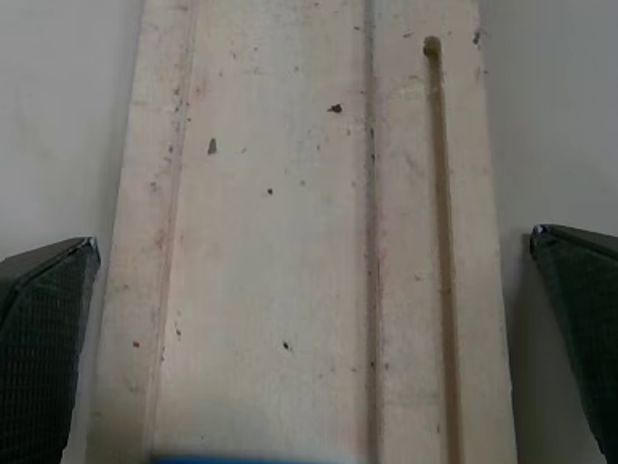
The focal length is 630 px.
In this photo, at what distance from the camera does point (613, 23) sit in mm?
113

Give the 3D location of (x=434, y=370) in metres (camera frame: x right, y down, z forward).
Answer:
(0.017, 0.019, 0.089)

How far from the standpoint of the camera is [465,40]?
4.12 inches

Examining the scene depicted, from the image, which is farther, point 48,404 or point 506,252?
point 506,252

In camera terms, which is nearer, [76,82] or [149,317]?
[149,317]

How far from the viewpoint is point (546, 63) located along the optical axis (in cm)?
11.2

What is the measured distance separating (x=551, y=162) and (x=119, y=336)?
2.91 inches

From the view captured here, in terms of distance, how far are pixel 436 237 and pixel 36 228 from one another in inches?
2.56

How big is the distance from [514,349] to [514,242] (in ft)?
0.055

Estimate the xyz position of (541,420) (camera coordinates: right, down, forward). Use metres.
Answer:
(0.034, 0.027, 0.094)

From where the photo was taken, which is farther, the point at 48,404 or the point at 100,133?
the point at 100,133

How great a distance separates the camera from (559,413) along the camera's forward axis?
0.095 meters

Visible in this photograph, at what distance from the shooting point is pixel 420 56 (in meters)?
0.105

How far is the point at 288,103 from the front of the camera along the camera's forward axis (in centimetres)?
10.5

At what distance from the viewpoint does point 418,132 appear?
10.1 centimetres

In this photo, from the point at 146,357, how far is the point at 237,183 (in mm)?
31

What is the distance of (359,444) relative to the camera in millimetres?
87

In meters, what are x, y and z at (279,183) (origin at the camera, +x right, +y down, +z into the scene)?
(-0.005, -0.008, 0.100)

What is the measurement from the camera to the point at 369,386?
90mm

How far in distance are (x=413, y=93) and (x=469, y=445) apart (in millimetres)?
54

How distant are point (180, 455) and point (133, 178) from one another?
0.043 m
